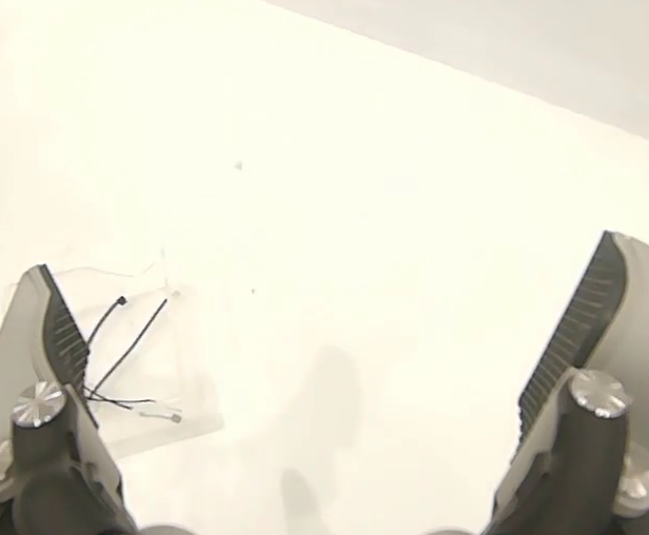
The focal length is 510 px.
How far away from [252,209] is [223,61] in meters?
0.165

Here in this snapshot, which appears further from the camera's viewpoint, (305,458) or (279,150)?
(279,150)

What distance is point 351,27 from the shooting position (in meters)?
1.572

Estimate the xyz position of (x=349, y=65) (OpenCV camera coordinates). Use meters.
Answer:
(0.028, -0.172, 0.421)

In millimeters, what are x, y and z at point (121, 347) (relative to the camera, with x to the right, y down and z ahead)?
(-117, 48, 299)

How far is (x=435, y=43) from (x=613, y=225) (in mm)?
1367

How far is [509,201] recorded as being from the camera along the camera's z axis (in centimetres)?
35.1

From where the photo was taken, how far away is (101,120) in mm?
396

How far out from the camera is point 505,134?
14.95 inches

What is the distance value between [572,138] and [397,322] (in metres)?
0.203

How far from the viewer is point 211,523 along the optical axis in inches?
9.96

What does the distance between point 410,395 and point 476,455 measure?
0.145 ft

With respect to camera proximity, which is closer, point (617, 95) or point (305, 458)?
point (305, 458)

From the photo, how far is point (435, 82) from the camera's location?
1.338 feet

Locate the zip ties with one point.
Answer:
[124,349]

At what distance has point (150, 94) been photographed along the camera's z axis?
41.0 cm

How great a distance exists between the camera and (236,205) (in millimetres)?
351
